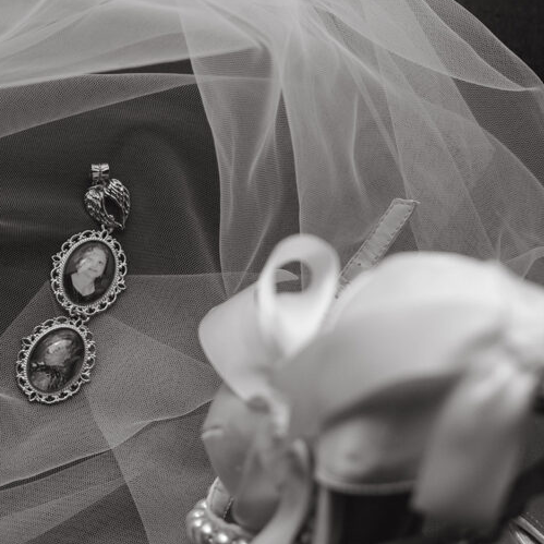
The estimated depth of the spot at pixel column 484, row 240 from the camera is 0.428 metres.
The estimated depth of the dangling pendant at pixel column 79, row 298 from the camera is 0.424 metres.
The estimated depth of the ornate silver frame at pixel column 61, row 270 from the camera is 0.424 metres.
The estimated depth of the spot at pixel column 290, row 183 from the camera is 0.431 metres.
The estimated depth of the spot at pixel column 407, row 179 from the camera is 0.424 metres.
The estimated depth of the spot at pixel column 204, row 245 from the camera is 0.437 metres.
